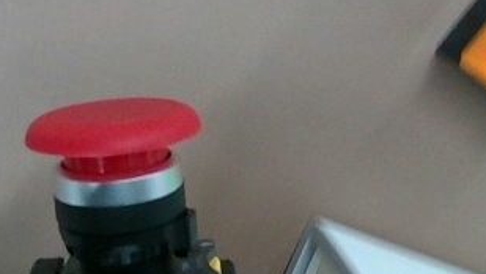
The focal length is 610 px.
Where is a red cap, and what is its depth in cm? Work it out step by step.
Position in the image: (109, 140)
Edge pixels: (33, 149), (198, 129)
Size in the image = sqrt((198 - 33)**2 + (149 - 129)**2) = 166 px
Actual size ~ 3.9 cm
Depth = focal length * actual size / size in the image = 610 * 3.9 / 166 = 14.3 cm
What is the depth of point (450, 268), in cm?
43.3
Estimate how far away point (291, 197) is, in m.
0.422
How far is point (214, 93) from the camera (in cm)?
40.3
